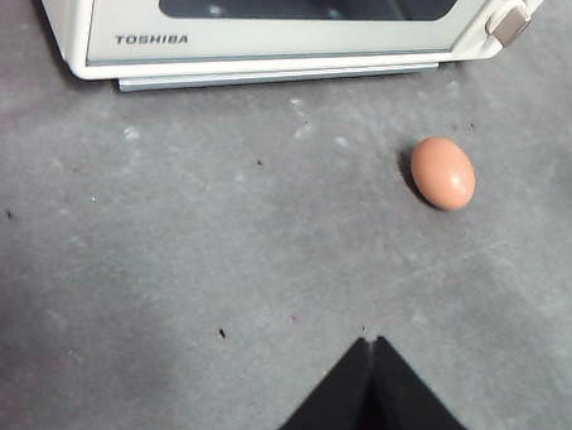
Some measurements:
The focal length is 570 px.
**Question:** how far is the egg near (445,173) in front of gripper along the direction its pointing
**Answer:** approx. 12.1 in

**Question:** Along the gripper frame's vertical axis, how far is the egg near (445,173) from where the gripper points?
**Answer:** down 2.0 in

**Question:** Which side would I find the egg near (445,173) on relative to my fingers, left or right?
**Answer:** right

